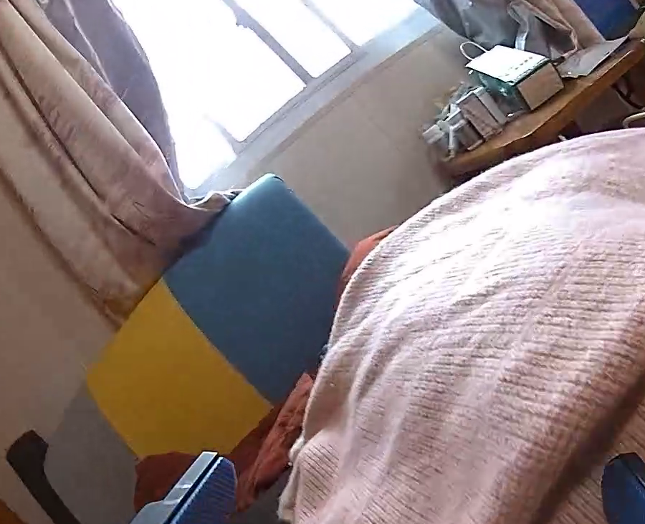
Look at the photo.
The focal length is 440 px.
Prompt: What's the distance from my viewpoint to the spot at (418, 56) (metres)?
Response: 1.31 metres

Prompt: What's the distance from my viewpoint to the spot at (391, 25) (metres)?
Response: 1.34 metres

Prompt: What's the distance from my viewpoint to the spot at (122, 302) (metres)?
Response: 1.13 metres

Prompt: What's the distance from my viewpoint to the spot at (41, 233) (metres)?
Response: 1.19 metres

